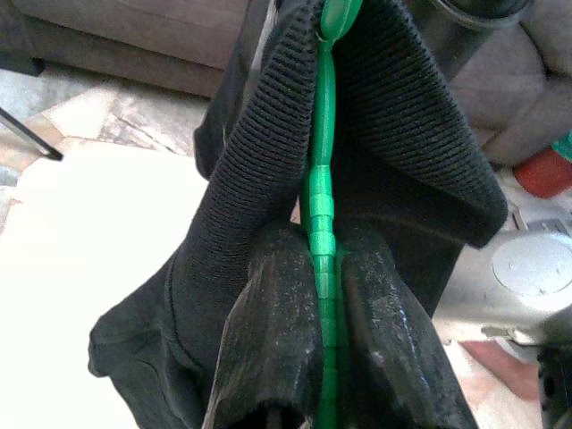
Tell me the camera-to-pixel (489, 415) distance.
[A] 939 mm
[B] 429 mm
[A] 939 mm
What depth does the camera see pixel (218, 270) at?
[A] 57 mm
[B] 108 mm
[B] 108 mm
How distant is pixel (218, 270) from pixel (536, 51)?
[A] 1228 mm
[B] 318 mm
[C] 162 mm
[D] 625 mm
[A] 1228 mm
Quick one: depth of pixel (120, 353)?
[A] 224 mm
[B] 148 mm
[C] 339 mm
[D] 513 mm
[A] 224 mm
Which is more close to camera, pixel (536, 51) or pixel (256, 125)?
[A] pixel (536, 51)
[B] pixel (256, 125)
[B] pixel (256, 125)
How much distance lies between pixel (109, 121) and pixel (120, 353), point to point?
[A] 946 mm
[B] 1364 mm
[A] 946 mm
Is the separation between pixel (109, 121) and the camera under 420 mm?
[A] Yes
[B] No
[B] No
